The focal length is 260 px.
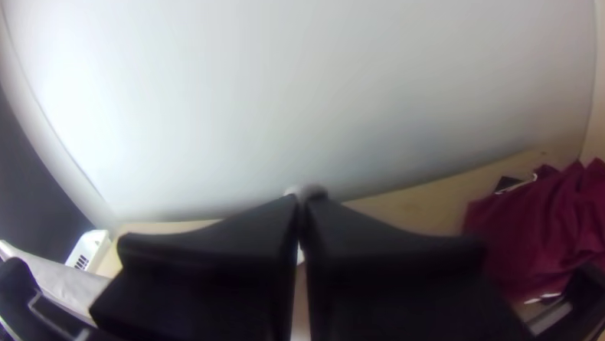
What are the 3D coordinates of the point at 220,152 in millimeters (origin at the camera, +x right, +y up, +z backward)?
(-192, 38, -602)

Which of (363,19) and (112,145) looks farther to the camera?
(112,145)

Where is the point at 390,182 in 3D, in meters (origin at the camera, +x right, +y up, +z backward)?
(0.199, -0.032, -0.578)

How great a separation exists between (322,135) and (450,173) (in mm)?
313

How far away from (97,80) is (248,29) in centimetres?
49.1

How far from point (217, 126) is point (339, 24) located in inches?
13.25

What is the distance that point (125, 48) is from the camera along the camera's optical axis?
17.79 inches

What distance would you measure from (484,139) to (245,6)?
1.793 feet

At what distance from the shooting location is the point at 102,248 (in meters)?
0.676

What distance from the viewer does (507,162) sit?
1.233ft

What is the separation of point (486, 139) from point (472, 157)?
0.175 ft

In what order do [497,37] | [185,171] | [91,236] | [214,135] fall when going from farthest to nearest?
[91,236] > [185,171] > [214,135] > [497,37]

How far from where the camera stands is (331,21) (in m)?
0.370

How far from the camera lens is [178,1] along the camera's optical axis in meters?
0.370

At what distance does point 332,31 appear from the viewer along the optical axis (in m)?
0.381

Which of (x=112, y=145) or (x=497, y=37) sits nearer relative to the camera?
(x=497, y=37)

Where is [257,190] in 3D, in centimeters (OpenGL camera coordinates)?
(-11.3, -5.2, -66.4)

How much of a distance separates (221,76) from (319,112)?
0.202 m

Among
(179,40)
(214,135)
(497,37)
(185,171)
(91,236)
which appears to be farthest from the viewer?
(91,236)

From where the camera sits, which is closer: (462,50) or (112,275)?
(462,50)

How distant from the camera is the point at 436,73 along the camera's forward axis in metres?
0.400

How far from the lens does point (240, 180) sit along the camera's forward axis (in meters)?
0.651

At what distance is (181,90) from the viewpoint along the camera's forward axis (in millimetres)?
503
